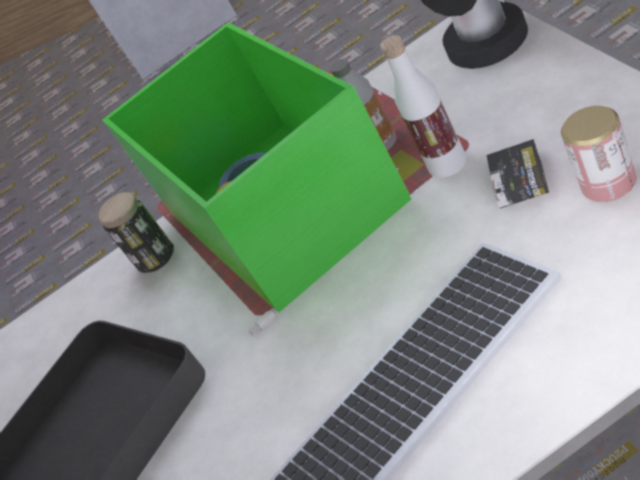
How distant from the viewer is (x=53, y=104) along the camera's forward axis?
12.273 ft

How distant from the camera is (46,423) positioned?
148.5 centimetres

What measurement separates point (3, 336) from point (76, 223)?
1.43 metres

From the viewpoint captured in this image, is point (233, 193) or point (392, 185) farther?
point (392, 185)

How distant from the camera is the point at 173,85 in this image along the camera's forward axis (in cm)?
162.0

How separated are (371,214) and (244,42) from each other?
14.75 inches

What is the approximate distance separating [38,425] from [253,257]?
1.401ft

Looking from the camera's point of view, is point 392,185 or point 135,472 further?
point 392,185

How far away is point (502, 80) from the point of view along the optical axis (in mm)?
1588

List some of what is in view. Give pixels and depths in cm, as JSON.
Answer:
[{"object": "box", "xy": [517, 173], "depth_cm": 137.9}, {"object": "keyboard", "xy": [423, 370], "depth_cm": 122.7}]

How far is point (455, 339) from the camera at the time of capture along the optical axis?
123.9 cm

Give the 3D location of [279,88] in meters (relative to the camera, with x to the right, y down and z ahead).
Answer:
(-0.066, -0.246, 1.625)

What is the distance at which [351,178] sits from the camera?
1406 millimetres

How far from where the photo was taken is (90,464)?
1.39 metres

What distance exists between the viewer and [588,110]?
4.205 ft

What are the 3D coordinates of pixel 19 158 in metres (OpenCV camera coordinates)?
(-1.069, -0.290, 3.556)

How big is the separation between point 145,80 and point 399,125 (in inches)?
83.01

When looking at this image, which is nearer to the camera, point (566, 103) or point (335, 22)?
point (566, 103)
